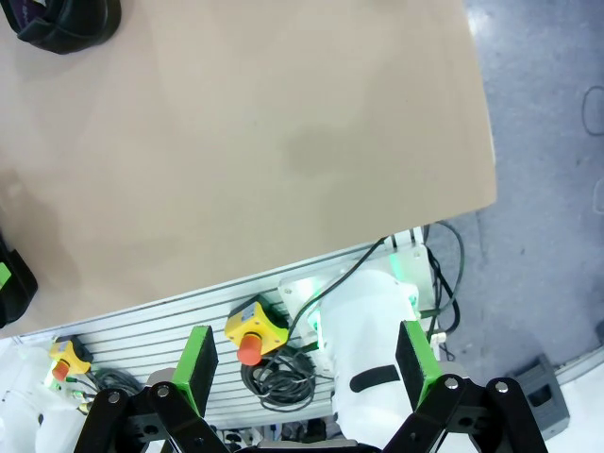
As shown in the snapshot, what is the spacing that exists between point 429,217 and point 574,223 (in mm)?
1549

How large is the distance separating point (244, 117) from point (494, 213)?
1.325 meters

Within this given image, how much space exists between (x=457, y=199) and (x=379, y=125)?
0.115m

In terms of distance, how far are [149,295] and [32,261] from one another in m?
0.191

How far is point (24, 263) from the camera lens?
37.0 centimetres

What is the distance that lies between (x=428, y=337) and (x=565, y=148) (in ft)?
4.112

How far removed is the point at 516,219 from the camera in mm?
1304

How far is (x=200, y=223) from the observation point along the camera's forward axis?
0.341 metres

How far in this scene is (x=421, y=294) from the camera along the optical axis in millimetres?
533

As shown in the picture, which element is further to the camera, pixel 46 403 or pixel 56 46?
pixel 46 403

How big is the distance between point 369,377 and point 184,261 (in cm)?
24.6

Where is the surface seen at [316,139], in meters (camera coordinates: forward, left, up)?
(0.299, -0.013, 0.084)

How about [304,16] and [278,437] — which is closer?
[304,16]

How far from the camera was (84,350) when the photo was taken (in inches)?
25.44

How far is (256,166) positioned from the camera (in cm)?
31.2

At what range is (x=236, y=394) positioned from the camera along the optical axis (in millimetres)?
699

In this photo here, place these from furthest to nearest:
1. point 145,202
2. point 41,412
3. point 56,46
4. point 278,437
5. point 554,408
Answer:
point 554,408
point 278,437
point 41,412
point 145,202
point 56,46

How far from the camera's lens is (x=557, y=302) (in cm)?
155.1

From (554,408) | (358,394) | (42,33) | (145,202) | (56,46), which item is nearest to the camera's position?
(42,33)

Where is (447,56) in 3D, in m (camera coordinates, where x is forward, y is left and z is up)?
(0.257, -0.129, 0.157)

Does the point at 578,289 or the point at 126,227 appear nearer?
the point at 126,227

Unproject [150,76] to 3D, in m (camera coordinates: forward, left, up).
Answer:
(0.267, 0.137, 0.141)

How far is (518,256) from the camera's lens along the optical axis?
1.395 meters
